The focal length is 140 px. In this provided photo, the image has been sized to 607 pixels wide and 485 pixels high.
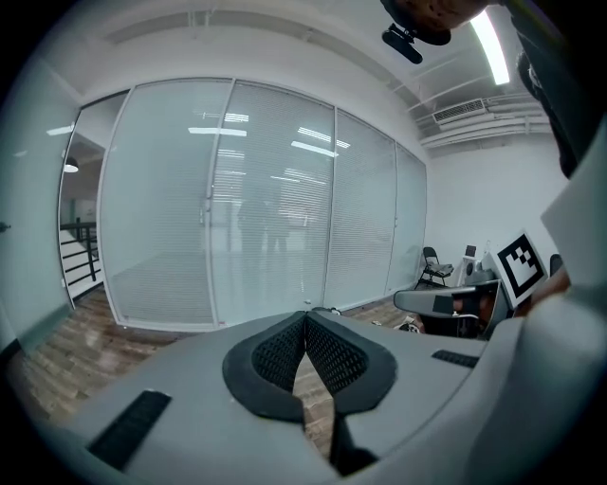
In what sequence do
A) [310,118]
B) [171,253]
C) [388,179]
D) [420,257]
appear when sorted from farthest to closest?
[420,257] → [388,179] → [310,118] → [171,253]

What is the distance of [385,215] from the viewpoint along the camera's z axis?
180.5 centimetres

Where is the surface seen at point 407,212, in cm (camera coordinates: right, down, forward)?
(170.7, -49.6, 203.8)

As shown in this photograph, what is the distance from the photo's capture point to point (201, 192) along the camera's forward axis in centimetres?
97.2

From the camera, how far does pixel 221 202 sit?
3.437 feet

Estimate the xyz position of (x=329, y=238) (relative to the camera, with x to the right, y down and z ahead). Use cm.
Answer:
(26.9, -4.6, 147.5)

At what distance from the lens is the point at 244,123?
1012 millimetres

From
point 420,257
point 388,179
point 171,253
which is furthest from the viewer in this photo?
point 420,257

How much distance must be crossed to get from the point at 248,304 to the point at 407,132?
3713mm

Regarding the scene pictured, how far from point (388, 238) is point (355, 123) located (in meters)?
1.623

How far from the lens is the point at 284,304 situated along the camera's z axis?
4.471 feet

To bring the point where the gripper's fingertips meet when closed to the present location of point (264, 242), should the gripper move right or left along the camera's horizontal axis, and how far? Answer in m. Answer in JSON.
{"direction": "left", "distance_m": 0.355}

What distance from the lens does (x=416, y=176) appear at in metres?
2.116

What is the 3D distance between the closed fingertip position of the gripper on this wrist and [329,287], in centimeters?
153.8

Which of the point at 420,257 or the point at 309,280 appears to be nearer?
the point at 309,280

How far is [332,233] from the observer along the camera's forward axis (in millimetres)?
1484

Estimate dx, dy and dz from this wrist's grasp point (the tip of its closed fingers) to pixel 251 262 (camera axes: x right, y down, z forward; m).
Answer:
(-0.462, 0.124, 1.092)

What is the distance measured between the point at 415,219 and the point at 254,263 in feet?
8.879

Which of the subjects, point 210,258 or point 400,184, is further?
point 400,184

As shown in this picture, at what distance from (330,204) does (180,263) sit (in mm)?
1491

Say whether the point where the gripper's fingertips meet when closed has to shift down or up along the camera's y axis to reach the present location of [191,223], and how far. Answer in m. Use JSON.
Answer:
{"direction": "up", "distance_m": 0.210}

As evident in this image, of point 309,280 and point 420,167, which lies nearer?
point 309,280

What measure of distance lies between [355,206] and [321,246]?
24.99 inches

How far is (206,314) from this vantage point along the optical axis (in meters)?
1.077

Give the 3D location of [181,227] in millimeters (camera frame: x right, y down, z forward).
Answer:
(-974, -119, 938)

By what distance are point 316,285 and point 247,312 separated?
74.5 centimetres

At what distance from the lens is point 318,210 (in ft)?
4.578
